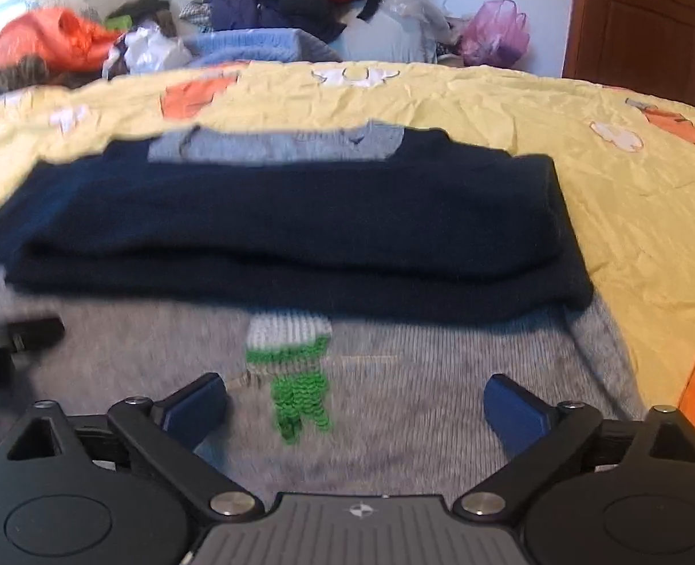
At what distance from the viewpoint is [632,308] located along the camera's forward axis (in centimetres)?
17.4

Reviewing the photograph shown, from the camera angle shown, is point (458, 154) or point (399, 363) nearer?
point (399, 363)

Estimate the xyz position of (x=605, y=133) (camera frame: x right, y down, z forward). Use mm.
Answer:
(246, -142, 336)

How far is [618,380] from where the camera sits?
0.134 m

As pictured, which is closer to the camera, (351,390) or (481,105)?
(351,390)

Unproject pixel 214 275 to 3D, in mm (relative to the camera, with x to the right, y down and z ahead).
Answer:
(-61, -3, 189)

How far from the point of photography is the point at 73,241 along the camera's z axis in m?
0.202

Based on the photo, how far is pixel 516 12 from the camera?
146.9cm

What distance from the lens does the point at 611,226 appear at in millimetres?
223

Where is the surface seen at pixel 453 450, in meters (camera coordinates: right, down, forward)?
(0.035, 0.055, 0.129)

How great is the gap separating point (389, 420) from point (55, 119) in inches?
20.20

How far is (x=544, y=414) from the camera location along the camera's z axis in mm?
91

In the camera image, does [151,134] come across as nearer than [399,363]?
No

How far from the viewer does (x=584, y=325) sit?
15.5cm

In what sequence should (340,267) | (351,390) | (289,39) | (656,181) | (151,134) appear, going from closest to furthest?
(351,390) < (340,267) < (656,181) < (151,134) < (289,39)

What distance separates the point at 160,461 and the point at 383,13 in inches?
70.57

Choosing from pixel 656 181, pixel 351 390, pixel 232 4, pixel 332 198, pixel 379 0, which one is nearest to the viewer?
pixel 351 390

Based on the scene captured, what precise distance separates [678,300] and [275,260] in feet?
0.687

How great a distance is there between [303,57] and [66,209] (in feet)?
2.035

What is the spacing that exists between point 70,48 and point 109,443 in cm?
96.7

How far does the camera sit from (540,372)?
0.487 ft

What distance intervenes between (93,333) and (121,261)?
4.3 cm

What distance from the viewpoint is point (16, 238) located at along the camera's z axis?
0.219m
